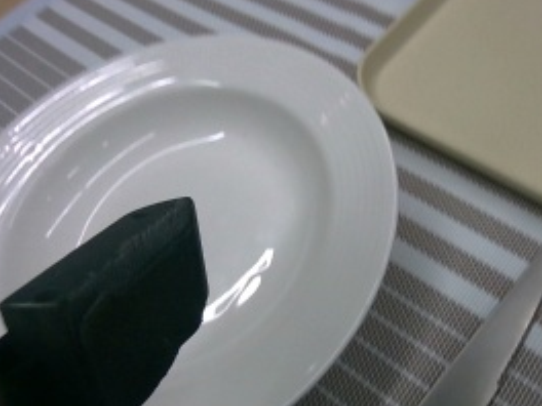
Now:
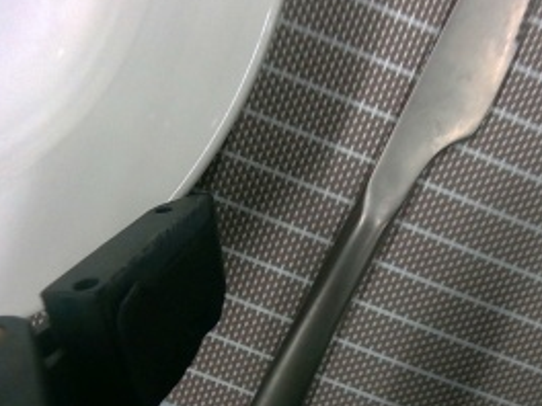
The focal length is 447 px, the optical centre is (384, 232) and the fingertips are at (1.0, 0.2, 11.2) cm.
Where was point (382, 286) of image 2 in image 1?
out of view
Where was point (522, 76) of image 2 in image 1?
out of view
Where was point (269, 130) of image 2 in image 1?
[325, 400]
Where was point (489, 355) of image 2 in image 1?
out of view
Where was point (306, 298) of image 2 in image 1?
out of view
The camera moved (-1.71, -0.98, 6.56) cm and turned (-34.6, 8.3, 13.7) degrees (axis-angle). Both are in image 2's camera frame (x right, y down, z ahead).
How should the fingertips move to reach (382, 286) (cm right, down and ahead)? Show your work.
In image 1: out of view, so can't triangulate
Depth ~ 13.5 cm
Right of the camera = (x - centre x) * depth / focal length = (382 - 384) * 13.5 / 447 = -0.1 cm
Down from the camera = (y - centre y) * depth / focal length = (286 - 232) * 13.5 / 447 = 1.6 cm
Offset = (right, down, depth) - fingertips = (-0.1, 1.6, 13.5) - (1.0, 0.2, 11.2) = (-1.1, 1.4, 2.3) cm
Would closing now pinch that exact spot? no
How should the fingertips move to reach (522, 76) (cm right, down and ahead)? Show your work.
In image 1: out of view, so can't triangulate
Depth ~ 12.4 cm
Right of the camera = (x - centre x) * depth / focal length = (522 - 384) * 12.4 / 447 = 3.8 cm
Down from the camera = (y - centre y) * depth / focal length = (76 - 232) * 12.4 / 447 = -4.3 cm
Offset = (right, down, depth) - fingertips = (3.8, -4.3, 12.4) - (1.0, 0.2, 11.2) = (2.8, -4.5, 1.2) cm
Would closing now pinch that exact spot? no
